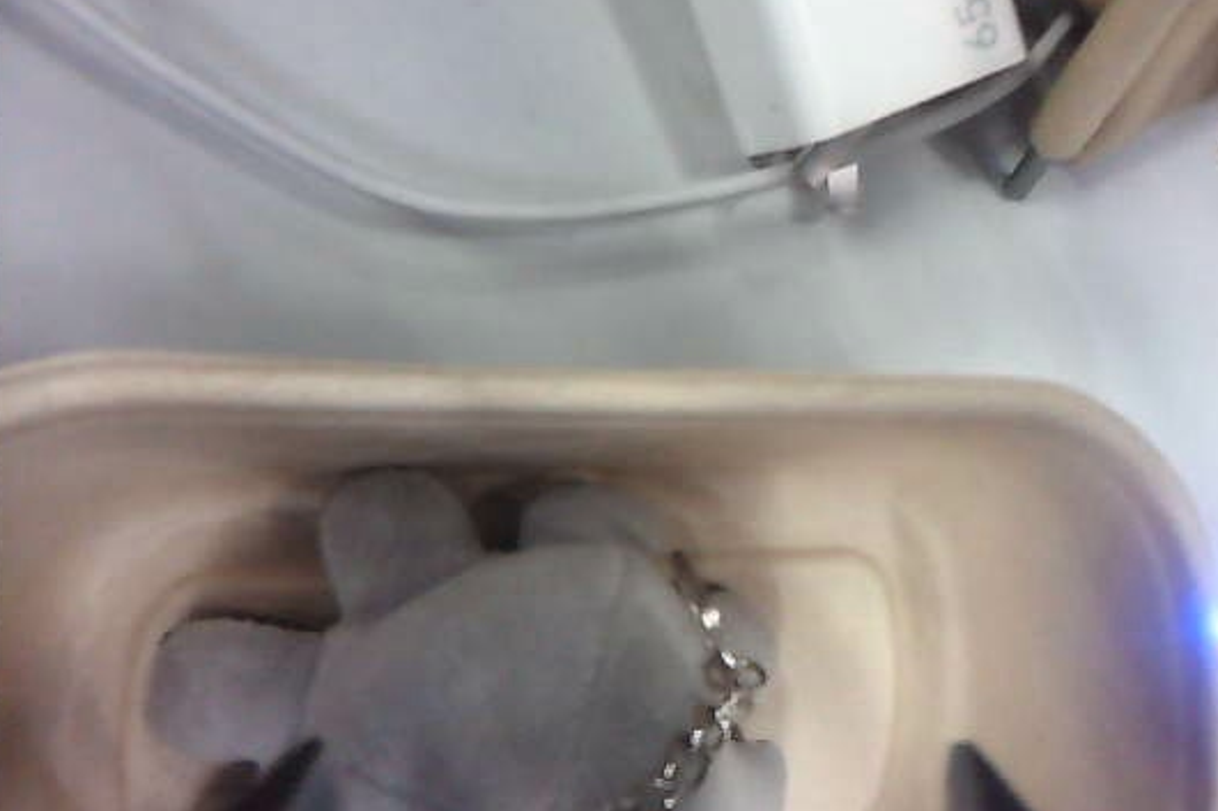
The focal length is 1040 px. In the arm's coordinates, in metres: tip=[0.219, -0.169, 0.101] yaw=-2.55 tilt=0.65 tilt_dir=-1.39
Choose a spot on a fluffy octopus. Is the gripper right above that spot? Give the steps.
Fluffy octopus: at (481, 694)
Where the gripper would land: (591, 687)
Gap right in the image ≈ -0.011 m
Gap up in the image ≈ -0.001 m
Image right, in the arm's axes = (cos(yaw), sin(yaw)) = (cos(-2.55), sin(-2.55)) = (-0.830, -0.558)
Image up, in the arm's axes = (-sin(yaw), cos(yaw)) = (0.558, -0.830)
Move = gap right × image right + gap up × image up = -0.011 × (-0.830, -0.558) + (-0.001) × (0.558, -0.830) = (0.009, 0.007) m
Target = tip + move = (0.219, -0.169) + (0.009, 0.007) = (0.228, -0.162) m
Distance to move = √(0.009² + 0.007²) = 0.011 m
Lined up (within 0.02 m)? 0.011 < 0.02, so yes
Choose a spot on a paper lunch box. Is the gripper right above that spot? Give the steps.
Paper lunch box: at (1088, 474)
Where the gripper would land: (591, 687)
Gap right in the image ≈ 0.077 m
Gap up in the image ≈ 0.024 m
Image right, in the arm's axes = (cos(yaw), sin(yaw)) = (cos(-2.55), sin(-2.55)) = (-0.830, -0.558)
Image up, in the arm's axes = (-sin(yaw), cos(yaw)) = (0.558, -0.830)
Move = gap right × image right + gap up × image up = 0.077 × (-0.830, -0.558) + 0.024 × (0.558, -0.830) = (-0.051, -0.063) m
Target = tip + move = (0.219, -0.169) + (-0.051, -0.063) = (0.168, -0.232) m
Distance to move = √((-0.051)² + (-0.063)²) = 0.081 m
Lined up (within 0.02 m)? 0.081 ≥ 0.02, so no
